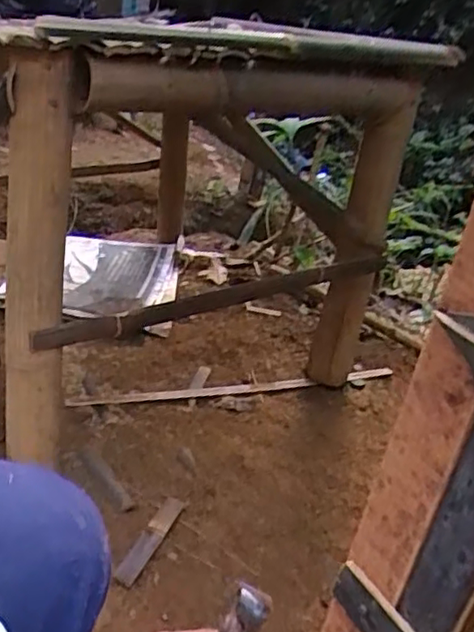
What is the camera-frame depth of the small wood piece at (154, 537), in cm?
94.5
